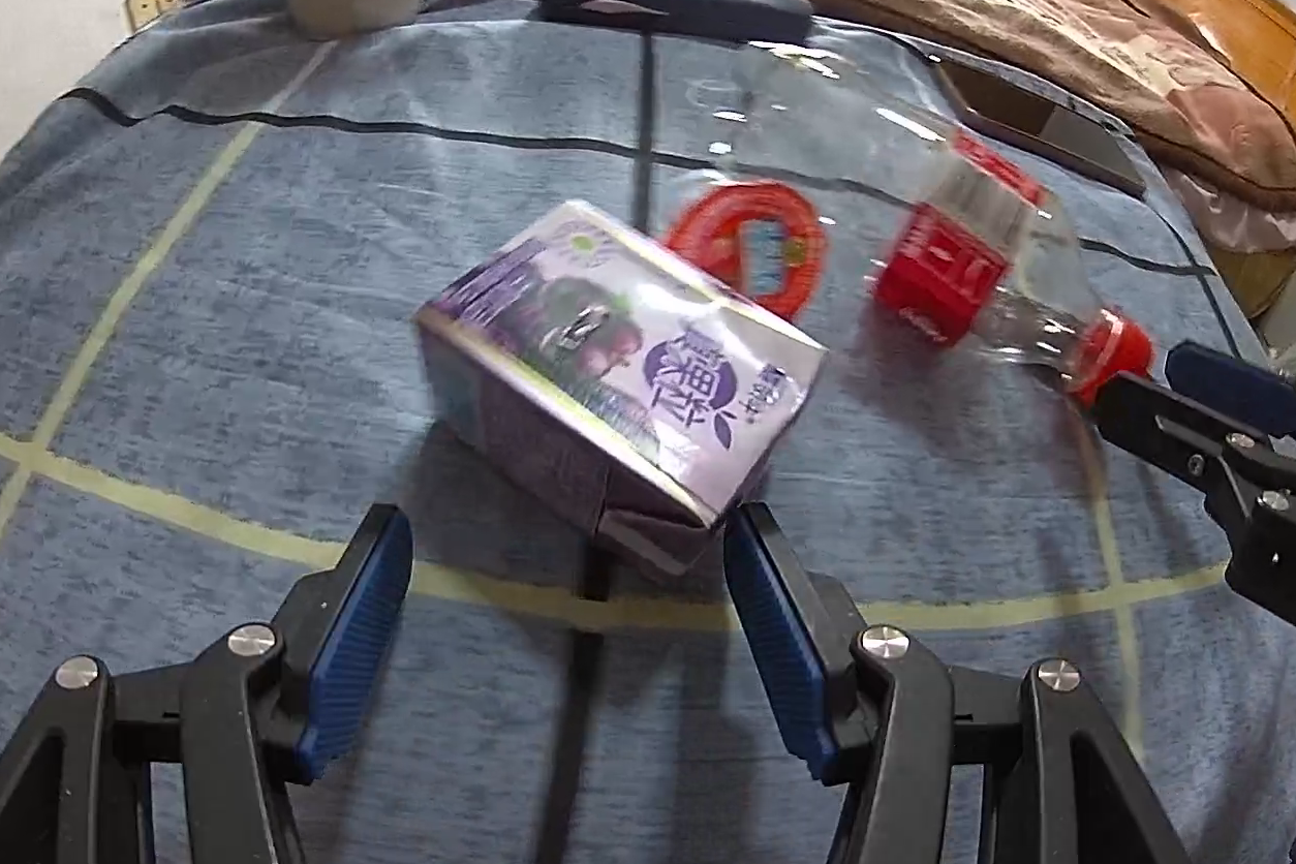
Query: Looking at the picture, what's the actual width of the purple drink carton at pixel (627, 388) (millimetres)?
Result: About 69 mm
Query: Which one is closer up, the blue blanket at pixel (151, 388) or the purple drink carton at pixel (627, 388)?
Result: The purple drink carton
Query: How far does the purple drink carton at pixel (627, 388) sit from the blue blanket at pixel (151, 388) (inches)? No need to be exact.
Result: About 5 in
